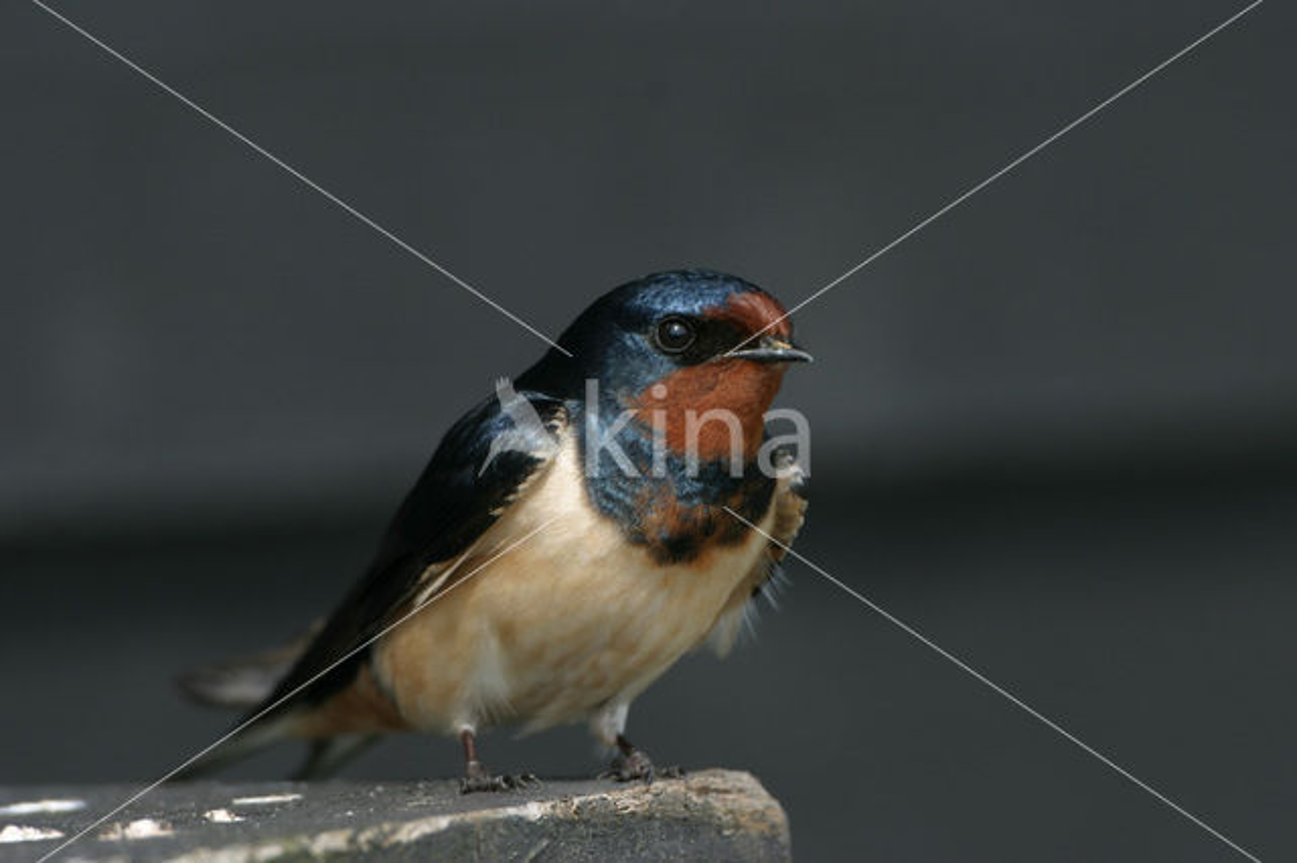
### how far is it the barn swallow seen at x=566, y=574 to point x=710, y=383
A rough figure will do.
4 cm

### how far is it point x=872, y=521 to point x=645, y=545
A rough figure will do.
20 cm

### depth of the barn swallow seen at x=566, y=574
A rough figure will do.
45 cm

### Is point x=710, y=383 nearer to the camera than point x=872, y=521, or the other way round?
point x=710, y=383

